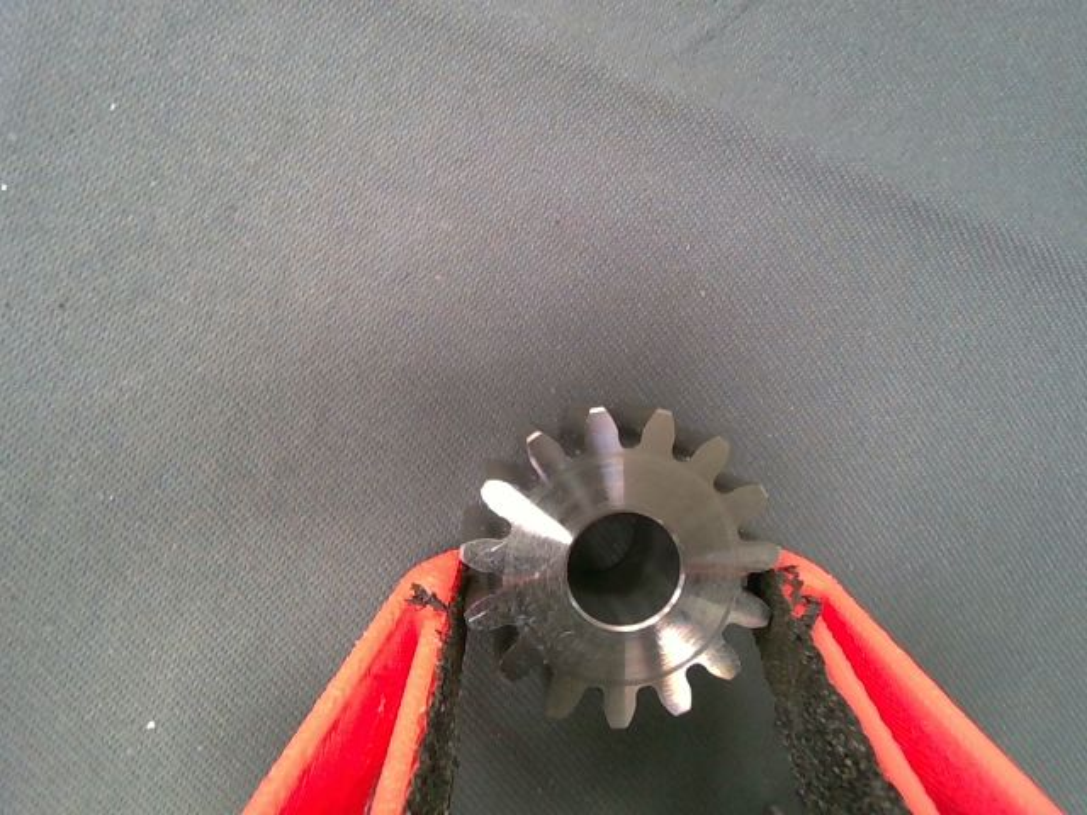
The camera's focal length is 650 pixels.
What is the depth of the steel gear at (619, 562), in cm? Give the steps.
True span ~ 3.6 cm
Edge pixels: (529, 451), (703, 666)
Span in the image = sqrt((703 - 529)**2 + (666 - 451)**2) = 277 px
Depth = focal length * true span / span in the image = 650 * 3.6 / 277 = 8.4 cm
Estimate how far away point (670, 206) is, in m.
0.111
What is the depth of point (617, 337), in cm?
11.1
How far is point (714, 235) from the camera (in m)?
0.113
